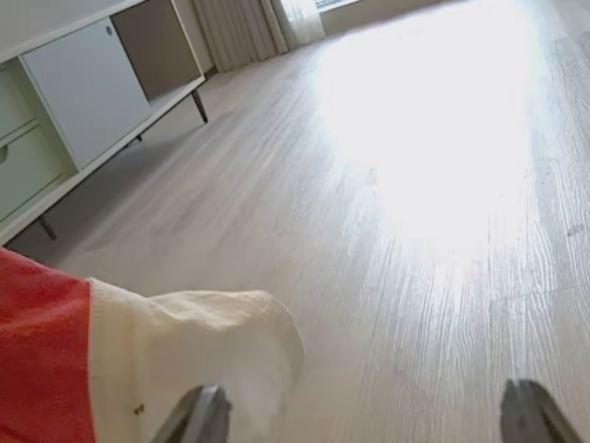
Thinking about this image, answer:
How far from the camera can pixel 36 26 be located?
247.9cm

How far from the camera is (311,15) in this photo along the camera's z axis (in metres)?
3.65

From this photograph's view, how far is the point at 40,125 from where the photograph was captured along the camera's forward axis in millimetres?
1851

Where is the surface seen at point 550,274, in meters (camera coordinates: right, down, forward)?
(0.384, 0.081, 0.995)

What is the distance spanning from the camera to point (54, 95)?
1883mm

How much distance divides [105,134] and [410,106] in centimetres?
88.3

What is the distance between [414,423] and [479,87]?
4.462 feet

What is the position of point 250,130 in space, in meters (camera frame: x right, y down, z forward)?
(-0.146, -0.306, 2.439)

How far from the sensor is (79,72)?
2011mm

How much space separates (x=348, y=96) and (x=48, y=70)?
96.5 centimetres

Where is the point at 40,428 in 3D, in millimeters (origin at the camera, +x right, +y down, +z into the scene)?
(-95, 78, 260)

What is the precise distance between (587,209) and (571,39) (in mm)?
1154

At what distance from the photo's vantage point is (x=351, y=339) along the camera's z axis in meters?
1.03

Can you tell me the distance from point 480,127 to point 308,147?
54.0 centimetres

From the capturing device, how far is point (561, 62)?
1905 millimetres

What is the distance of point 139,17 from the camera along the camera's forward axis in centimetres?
243.0

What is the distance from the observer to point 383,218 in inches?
54.98

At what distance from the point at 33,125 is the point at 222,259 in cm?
67.5
